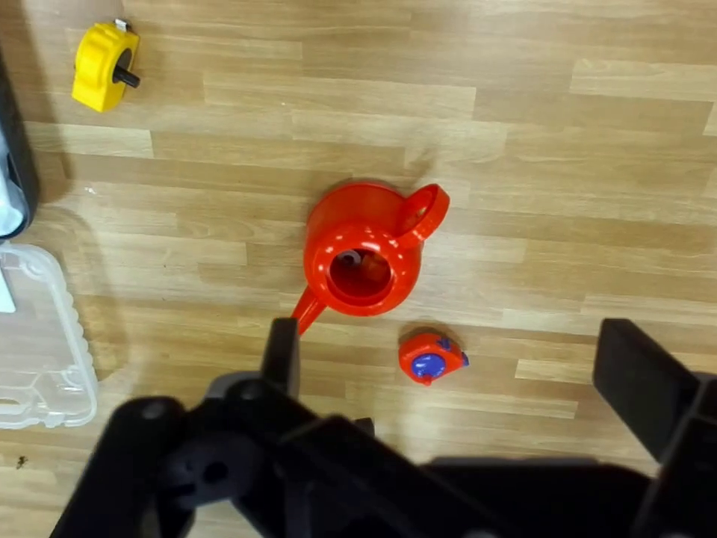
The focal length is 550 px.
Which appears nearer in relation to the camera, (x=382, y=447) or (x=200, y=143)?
(x=382, y=447)

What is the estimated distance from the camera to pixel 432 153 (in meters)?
0.489

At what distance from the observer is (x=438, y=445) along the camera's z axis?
0.686 m

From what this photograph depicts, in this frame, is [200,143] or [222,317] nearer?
[200,143]

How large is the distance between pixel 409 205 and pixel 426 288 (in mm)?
124

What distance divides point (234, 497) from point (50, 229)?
1.754 feet

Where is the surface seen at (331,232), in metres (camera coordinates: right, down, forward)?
(-0.022, -0.030, 0.450)

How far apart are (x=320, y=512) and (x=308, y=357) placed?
52.9cm

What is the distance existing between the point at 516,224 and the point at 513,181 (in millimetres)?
44

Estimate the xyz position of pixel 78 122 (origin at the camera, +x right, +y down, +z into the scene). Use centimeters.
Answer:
(-25.4, -13.3, 49.3)

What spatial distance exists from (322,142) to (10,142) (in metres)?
0.273

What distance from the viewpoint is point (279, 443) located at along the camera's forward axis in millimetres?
94

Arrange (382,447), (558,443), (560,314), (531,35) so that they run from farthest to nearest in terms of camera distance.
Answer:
(558,443)
(560,314)
(531,35)
(382,447)

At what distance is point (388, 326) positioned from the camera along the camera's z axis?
59.1 centimetres

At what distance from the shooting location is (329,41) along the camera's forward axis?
0.445 m

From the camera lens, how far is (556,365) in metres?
0.605

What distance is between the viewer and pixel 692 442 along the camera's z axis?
9.3 cm

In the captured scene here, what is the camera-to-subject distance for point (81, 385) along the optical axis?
66.7cm

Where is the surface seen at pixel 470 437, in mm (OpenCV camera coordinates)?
(138, 207, 674)

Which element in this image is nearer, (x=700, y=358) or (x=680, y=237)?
(x=680, y=237)

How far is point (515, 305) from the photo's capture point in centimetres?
56.7

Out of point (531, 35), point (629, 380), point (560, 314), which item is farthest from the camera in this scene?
point (560, 314)

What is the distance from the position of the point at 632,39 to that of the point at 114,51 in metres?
0.399
